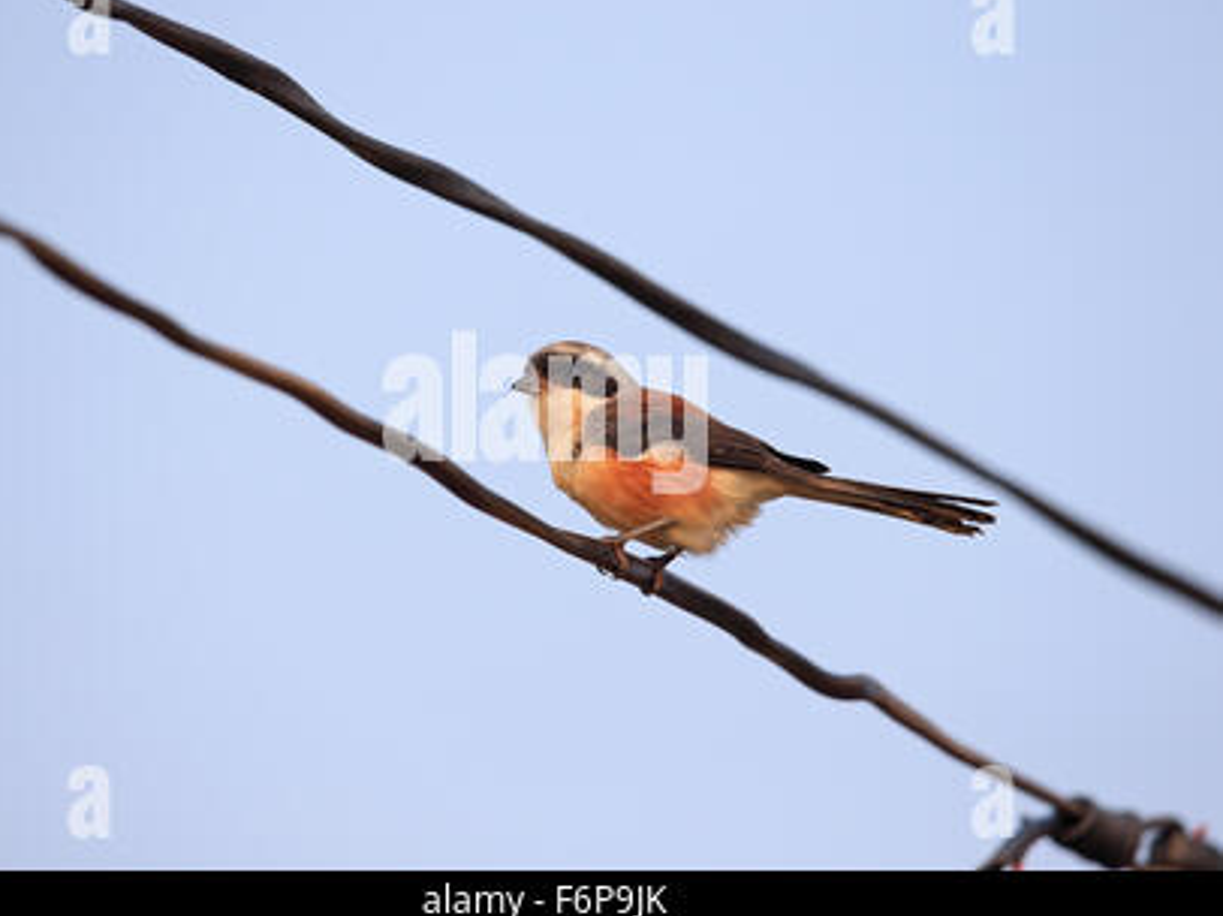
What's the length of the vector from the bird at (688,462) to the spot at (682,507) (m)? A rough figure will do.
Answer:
Close to 0.02 metres.
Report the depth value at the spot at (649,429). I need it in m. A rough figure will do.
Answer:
0.79 metres from the camera.
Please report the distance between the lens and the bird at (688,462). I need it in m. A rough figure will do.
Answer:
About 0.79 metres from the camera.
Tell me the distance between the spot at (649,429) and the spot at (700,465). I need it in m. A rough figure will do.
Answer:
approx 0.02 metres
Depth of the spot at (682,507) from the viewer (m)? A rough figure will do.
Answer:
0.79 metres or so.
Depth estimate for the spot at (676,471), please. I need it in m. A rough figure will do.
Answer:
That's 0.79 metres.
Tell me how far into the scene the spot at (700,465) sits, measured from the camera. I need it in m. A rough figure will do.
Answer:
It's roughly 0.79 metres from the lens.
